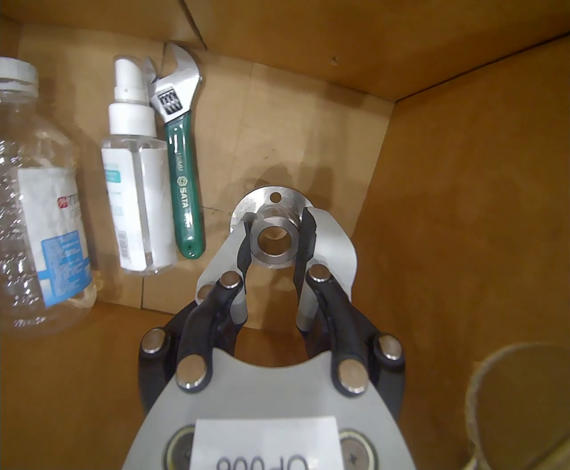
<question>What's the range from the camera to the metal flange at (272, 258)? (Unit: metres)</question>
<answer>It's roughly 0.132 metres from the lens.</answer>
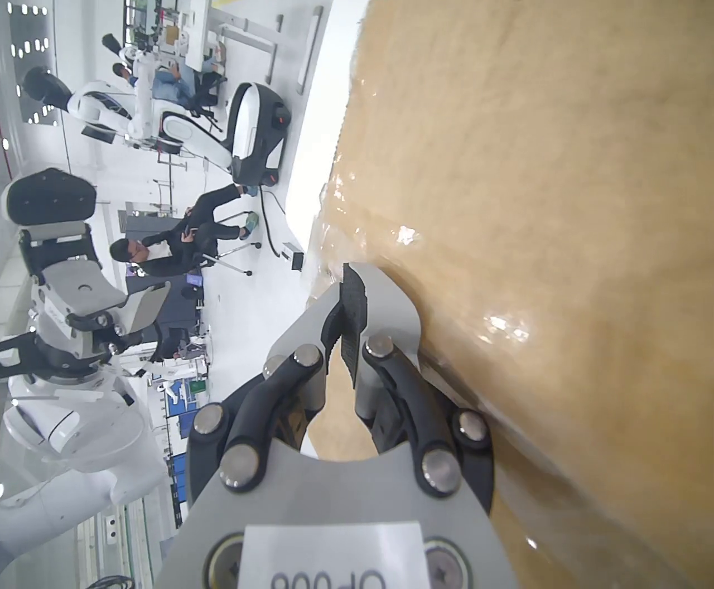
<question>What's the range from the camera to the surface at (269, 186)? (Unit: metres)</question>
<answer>It's roughly 2.082 metres from the lens.</answer>
